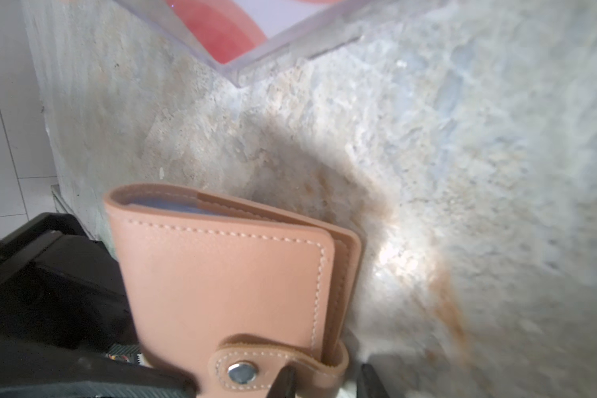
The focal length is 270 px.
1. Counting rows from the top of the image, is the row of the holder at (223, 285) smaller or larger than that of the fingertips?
The row number is smaller for the holder at (223, 285).
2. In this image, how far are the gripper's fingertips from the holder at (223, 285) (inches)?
Distance from the fingertips to the holder at (223, 285): 1.9 inches.
